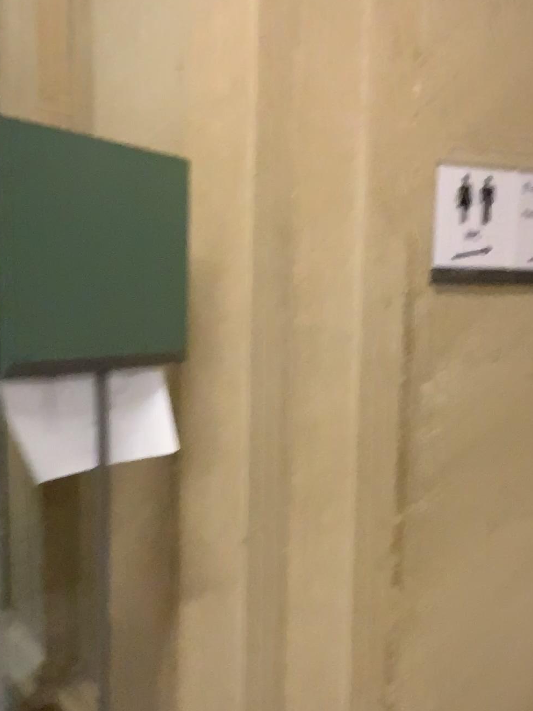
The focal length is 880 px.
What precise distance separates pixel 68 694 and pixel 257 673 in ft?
3.68

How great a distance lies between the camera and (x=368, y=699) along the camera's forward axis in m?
1.93

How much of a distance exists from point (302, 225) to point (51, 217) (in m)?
0.59

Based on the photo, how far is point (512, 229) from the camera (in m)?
1.95

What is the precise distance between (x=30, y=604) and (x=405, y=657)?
149cm

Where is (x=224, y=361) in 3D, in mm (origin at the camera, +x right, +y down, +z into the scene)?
(-95, 14, 2001)

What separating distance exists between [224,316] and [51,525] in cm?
128

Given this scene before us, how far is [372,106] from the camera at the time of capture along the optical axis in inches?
74.4

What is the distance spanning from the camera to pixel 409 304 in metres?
1.84

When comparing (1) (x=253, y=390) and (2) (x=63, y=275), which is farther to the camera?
(1) (x=253, y=390)

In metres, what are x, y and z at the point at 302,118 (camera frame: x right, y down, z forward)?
(0.07, -0.48, 1.85)

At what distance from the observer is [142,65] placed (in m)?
2.04

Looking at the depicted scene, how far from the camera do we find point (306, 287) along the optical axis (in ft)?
6.20

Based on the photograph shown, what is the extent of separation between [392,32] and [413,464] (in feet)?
2.91

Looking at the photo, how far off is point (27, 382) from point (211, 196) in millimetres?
680

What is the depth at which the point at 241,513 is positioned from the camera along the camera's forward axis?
2048 millimetres

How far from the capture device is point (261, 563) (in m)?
1.96

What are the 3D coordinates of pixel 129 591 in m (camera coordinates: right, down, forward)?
(-0.35, 0.60, 2.19)

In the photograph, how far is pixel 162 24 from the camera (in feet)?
6.37
